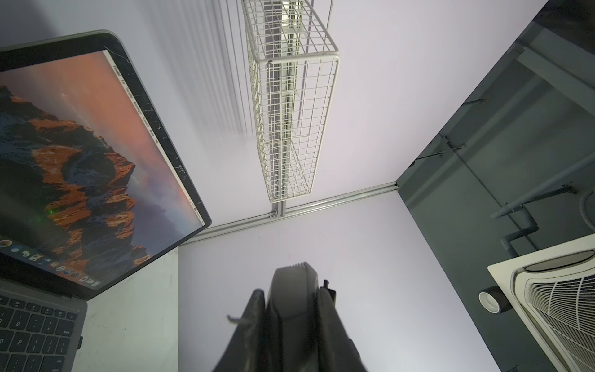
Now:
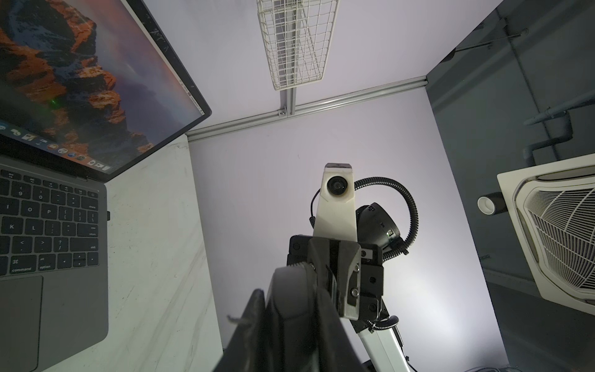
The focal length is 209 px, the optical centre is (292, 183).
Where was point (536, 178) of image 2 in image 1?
[525, 269]
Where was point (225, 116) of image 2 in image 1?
[220, 220]
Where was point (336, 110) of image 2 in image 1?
[323, 211]
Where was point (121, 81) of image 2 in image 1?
[139, 203]
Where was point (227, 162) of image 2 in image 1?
[216, 267]
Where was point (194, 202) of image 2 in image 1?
[174, 316]
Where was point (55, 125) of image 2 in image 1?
[66, 244]
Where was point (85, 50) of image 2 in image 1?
[119, 183]
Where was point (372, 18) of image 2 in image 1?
[345, 145]
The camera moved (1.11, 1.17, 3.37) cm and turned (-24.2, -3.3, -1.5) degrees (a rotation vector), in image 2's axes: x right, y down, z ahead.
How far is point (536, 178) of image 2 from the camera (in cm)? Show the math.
In image 1: (525, 269)
Lens distortion: small
Without the rotation = (525, 269) rotated by (24.2, 3.3, 1.5) degrees = (531, 185)
Shift in y = 185 - 178 = 7 px, too small to triangulate
Depth by eye ~ 146.8 cm
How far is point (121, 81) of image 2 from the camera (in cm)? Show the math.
In image 1: (139, 203)
Lens distortion: small, but non-square pixels can throw off triangulation
Depth by eye ~ 23.9 cm
